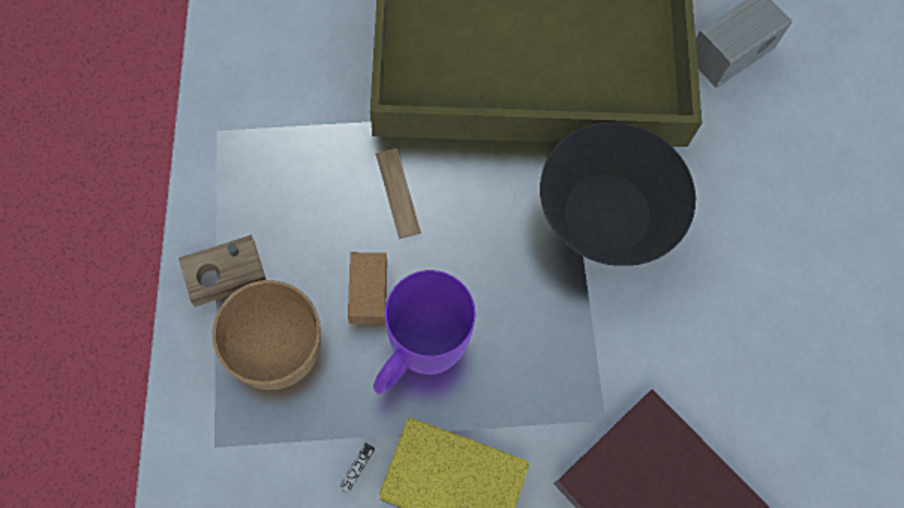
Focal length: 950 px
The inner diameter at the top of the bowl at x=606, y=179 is 5.5 in.
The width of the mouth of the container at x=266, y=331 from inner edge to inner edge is 3.5 in.
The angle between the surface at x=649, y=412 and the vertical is 90 degrees.
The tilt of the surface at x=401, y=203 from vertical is 90 degrees.
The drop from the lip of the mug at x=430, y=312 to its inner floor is 3.3 in.
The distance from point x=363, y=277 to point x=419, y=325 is 2.7 in.
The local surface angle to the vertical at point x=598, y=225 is 90 degrees.
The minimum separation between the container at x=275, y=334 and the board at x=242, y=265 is 0.4 in.
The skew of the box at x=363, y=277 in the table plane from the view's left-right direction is 90 degrees.
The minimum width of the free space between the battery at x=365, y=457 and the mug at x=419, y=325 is 1.9 in.
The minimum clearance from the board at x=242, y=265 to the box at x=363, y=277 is 3.1 in.
